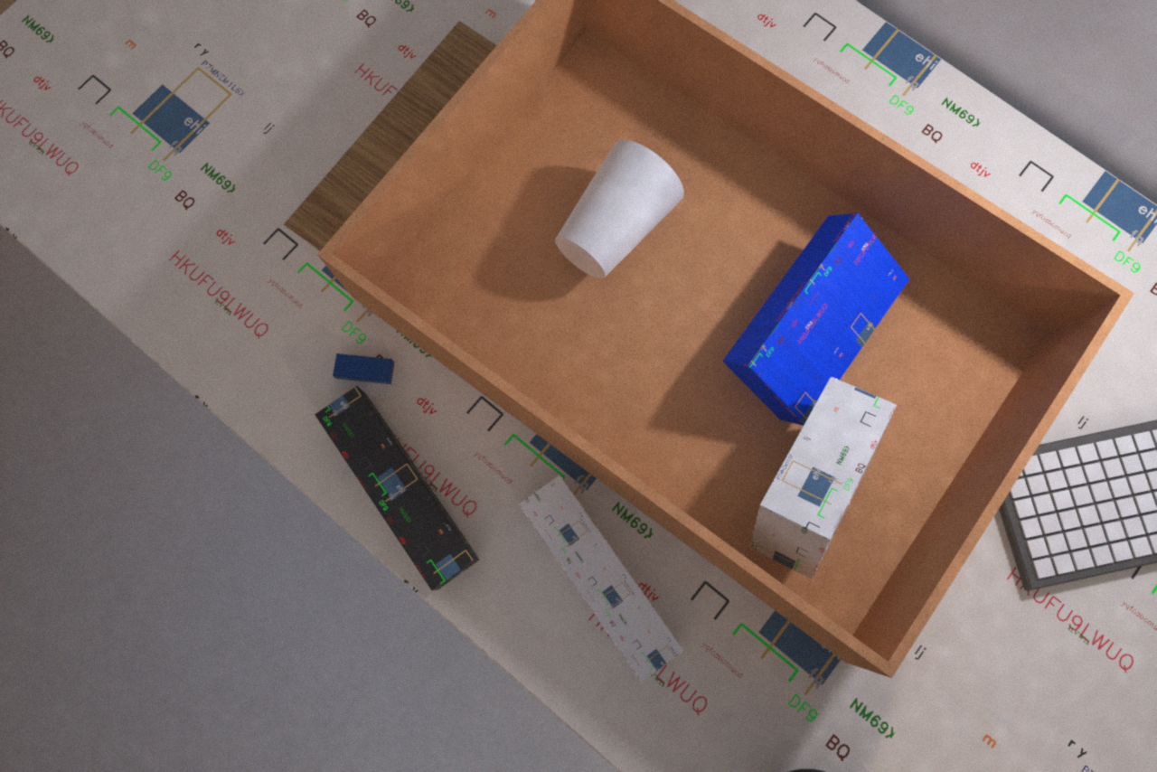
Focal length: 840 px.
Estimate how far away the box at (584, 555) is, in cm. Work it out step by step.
Real size ≈ 19.2 cm
Edges: (538, 490), (662, 666)
Size in the image = √((662 - 538)² + (666 - 490)²) = 215 px
Distance from the camera = focal length · real size / size in the image = 840 · 19.2 / 215 = 75.0 cm
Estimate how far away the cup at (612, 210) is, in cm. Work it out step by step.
Real size ≈ 13.1 cm
Edges: (569, 260), (660, 157)
Size in the image = √((660 - 569)² + (260 - 157)²) = 137 px
Distance from the camera = focal length · real size / size in the image = 840 · 13.1 / 137 = 80.3 cm
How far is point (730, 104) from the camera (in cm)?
86.7
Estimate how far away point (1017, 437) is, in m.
0.733
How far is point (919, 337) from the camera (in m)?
0.846
